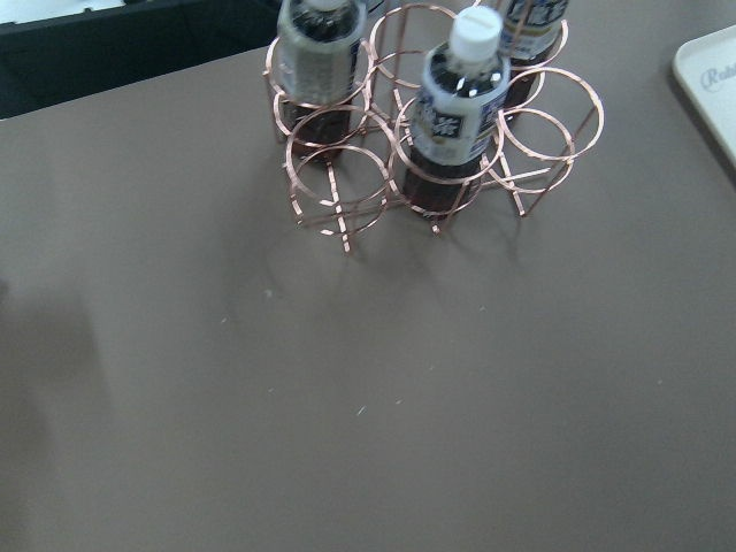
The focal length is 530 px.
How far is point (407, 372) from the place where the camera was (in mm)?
480

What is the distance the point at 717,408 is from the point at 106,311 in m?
0.561

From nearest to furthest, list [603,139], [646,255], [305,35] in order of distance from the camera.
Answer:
[305,35]
[646,255]
[603,139]

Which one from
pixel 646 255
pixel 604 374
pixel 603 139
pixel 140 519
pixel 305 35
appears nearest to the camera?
pixel 305 35

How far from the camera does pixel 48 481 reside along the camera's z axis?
440 mm

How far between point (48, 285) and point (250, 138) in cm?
23.3

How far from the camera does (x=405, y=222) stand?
1.709ft

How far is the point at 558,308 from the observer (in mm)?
505

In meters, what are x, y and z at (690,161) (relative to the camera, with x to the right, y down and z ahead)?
(0.336, -0.123, 0.557)

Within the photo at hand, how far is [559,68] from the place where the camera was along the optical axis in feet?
1.901

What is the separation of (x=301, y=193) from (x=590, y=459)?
1.177 ft

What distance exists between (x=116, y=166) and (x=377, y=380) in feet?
1.075

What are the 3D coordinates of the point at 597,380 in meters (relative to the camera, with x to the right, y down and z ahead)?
(0.209, 0.092, 0.488)

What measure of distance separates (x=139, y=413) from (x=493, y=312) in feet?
1.074

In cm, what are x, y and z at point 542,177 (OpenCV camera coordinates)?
(17.6, -10.3, 54.2)

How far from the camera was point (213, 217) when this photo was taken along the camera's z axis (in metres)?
0.513

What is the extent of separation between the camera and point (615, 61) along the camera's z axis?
58.7 cm

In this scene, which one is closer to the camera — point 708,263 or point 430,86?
point 430,86

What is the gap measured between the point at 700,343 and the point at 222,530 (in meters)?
0.460

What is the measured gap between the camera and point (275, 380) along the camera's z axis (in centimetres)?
47.3

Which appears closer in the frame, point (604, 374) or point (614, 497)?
point (614, 497)

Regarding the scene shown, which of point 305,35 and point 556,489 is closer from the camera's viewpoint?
point 305,35

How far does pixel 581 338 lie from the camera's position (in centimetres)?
49.8
